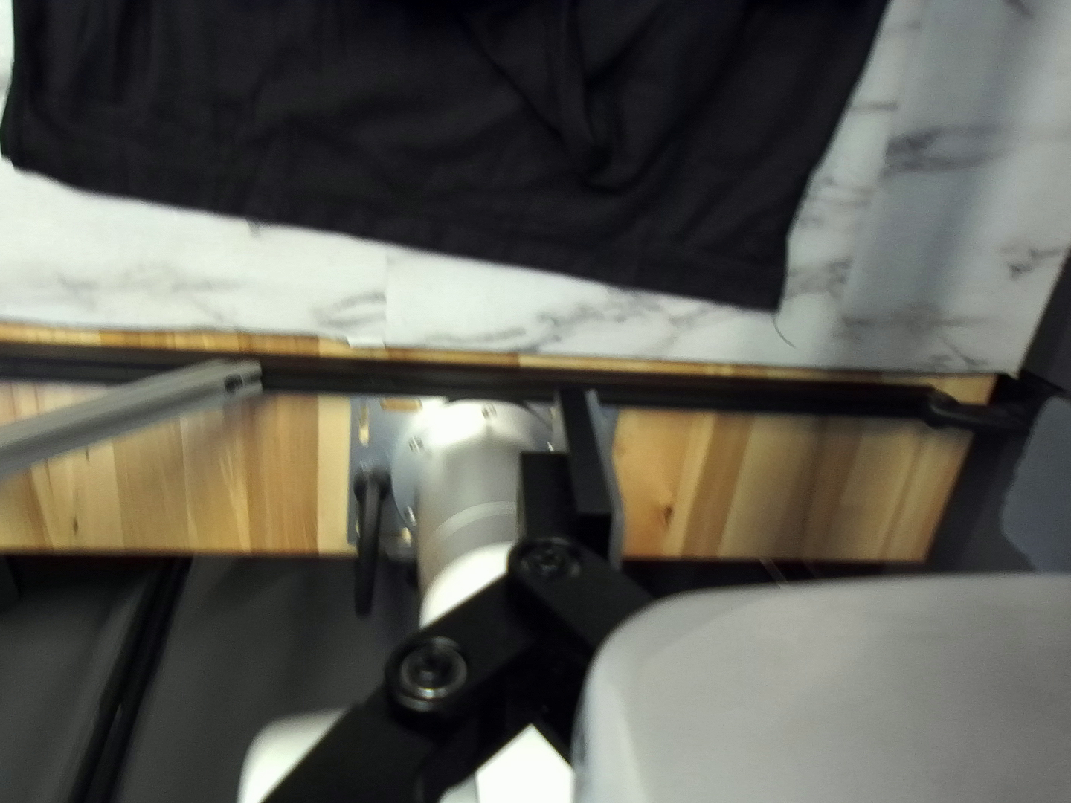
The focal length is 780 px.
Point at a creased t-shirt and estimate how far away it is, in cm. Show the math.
Location: (580, 137)
Opposite edges: (4, 153), (822, 153)
Apparent size = 822 − 4 = 818 px
Actual size ≈ 47.7 cm
Distance = focal length × actual size ÷ apparent size = 780 × 47.7 ÷ 818 = 45.5 cm
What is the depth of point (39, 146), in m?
0.435
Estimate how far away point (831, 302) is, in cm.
53.4
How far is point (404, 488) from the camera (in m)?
0.557
